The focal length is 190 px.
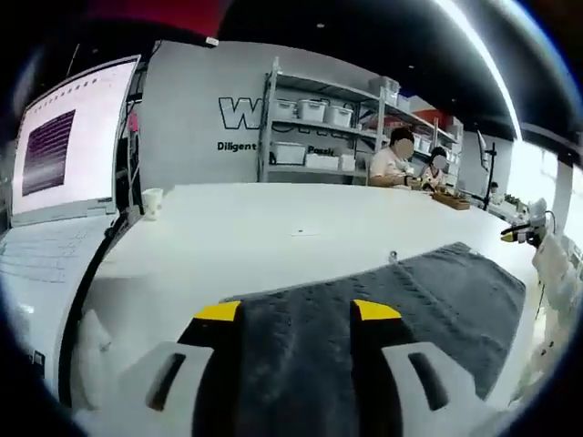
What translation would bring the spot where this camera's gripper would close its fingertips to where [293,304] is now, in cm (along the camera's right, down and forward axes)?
(0.0, 7.1, 12.9)

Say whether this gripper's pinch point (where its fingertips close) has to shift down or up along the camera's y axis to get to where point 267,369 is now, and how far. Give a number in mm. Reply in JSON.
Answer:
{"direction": "down", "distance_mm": 108}

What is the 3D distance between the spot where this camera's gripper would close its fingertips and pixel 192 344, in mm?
76

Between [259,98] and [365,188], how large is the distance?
202.5 cm

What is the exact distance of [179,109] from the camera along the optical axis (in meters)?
1.87

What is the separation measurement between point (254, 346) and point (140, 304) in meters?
0.18

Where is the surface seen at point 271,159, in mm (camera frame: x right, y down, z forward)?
(-290, -729, 2293)

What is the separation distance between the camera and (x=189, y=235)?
0.41m

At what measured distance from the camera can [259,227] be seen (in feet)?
1.61

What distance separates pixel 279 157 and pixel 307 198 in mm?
1650

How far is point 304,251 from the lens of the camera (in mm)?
398

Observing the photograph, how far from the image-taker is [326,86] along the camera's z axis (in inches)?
80.42

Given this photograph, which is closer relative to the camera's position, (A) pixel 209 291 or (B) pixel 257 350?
(B) pixel 257 350

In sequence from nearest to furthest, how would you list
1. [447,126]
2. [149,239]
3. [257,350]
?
[257,350] < [149,239] < [447,126]

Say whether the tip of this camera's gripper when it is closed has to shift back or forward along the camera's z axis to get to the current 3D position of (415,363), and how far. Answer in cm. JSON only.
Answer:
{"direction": "back", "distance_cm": 7.6}

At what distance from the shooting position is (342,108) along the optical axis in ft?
6.69

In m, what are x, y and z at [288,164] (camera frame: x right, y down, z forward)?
(-0.089, -0.681, 2.346)

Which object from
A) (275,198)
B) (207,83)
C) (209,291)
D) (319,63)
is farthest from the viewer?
(319,63)

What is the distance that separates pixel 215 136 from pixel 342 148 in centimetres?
185.8

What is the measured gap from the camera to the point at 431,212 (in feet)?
2.63

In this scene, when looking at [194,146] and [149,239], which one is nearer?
[149,239]

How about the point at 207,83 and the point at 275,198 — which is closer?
the point at 275,198

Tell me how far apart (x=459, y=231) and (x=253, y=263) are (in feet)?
2.61

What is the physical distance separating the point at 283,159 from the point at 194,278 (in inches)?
86.11

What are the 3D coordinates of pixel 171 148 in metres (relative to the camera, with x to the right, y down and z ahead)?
(-1.612, -0.911, 2.013)

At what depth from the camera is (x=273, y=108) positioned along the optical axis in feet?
6.05

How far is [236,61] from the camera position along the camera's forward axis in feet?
6.18
